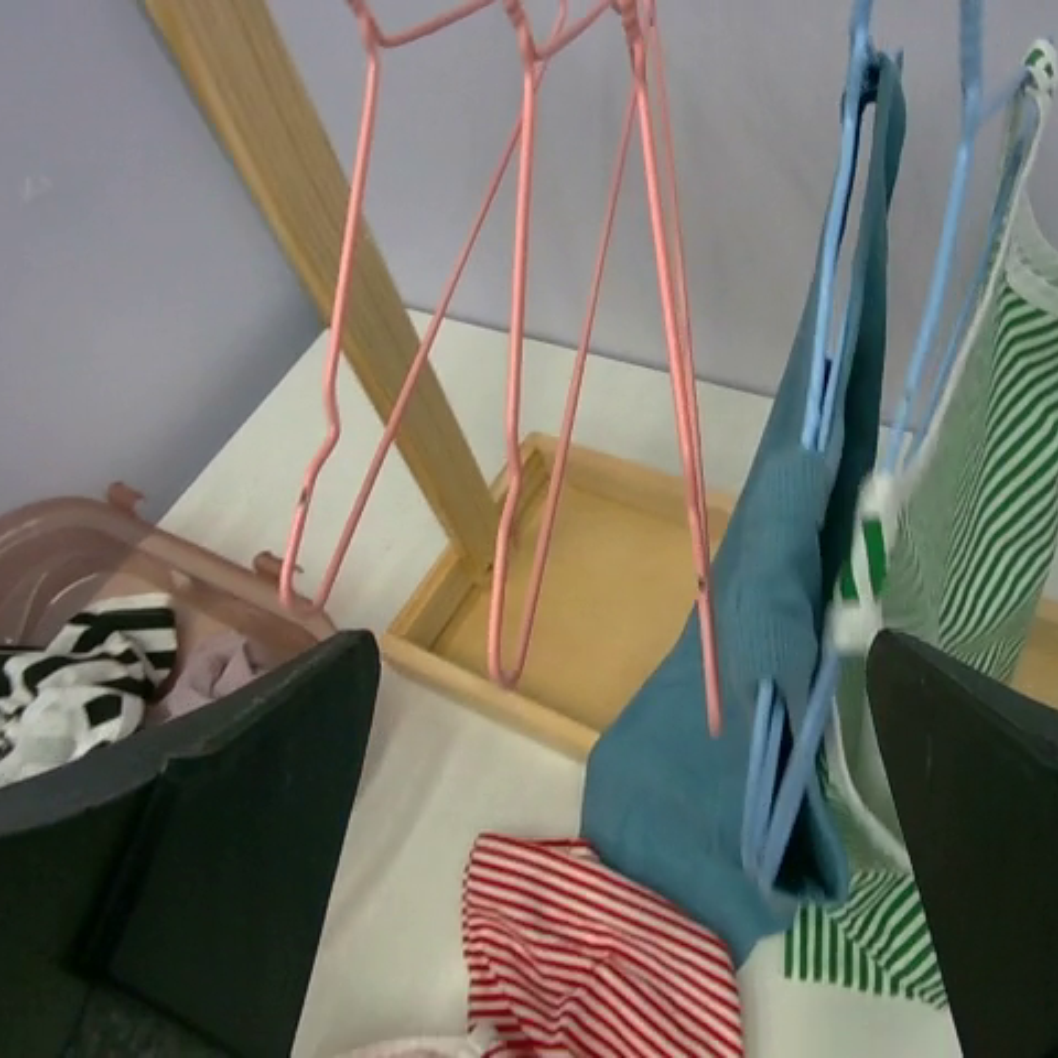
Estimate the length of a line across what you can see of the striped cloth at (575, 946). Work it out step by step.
True size ~ 16.9 cm
Edges: (466, 946), (721, 946)
Size in the image = 721 - 466 = 255 px
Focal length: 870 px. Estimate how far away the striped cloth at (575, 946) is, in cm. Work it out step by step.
Distance from the camera = focal length * true size / size in the image = 870 * 16.9 / 255 = 57.7 cm
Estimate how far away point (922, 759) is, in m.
0.12
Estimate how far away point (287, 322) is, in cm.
98.2
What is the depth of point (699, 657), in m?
0.60
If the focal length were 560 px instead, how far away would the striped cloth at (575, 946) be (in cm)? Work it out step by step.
Distance from the camera = focal length * true size / size in the image = 560 * 16.9 / 255 = 37.1 cm
